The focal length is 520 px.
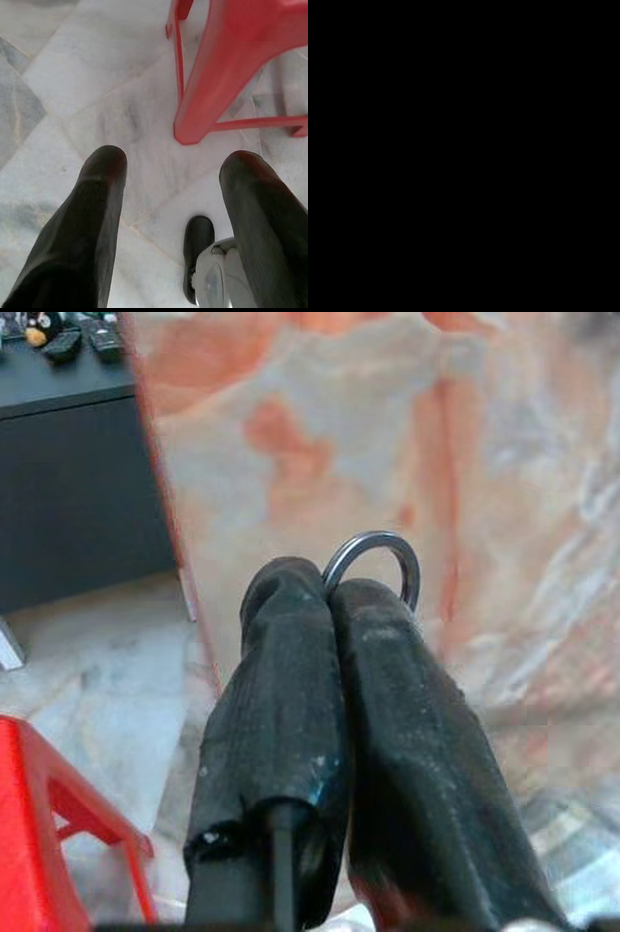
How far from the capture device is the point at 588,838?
2.877 feet

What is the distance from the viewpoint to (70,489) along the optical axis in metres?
0.830

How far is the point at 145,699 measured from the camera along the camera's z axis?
1129mm

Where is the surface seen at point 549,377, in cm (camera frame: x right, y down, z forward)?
(12.3, -12.6, 26.7)

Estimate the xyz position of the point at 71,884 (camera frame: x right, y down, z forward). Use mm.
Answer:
(-204, 225, 441)

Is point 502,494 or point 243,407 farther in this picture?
point 502,494

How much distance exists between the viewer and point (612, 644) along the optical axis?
458 millimetres

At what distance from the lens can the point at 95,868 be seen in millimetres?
800

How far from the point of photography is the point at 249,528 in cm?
24.2

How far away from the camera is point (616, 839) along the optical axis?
2.863 ft

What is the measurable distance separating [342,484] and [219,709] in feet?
0.670

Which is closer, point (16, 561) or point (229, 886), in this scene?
point (229, 886)

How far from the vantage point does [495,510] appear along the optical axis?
1.003ft

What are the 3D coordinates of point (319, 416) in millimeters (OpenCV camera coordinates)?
(4, -90, 226)

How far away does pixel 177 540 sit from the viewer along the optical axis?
0.234 m

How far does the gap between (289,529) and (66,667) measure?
1.088 meters

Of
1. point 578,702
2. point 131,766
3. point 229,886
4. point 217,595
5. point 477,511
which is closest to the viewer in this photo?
point 229,886

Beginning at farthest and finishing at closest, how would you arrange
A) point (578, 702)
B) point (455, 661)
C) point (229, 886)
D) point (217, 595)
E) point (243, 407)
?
point (578, 702) > point (455, 661) > point (217, 595) > point (243, 407) > point (229, 886)

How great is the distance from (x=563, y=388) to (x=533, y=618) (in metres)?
0.166

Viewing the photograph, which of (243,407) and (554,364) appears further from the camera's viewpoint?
(554,364)

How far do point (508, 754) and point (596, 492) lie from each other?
260 millimetres

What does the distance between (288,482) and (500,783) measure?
0.197m

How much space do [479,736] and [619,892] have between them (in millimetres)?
966
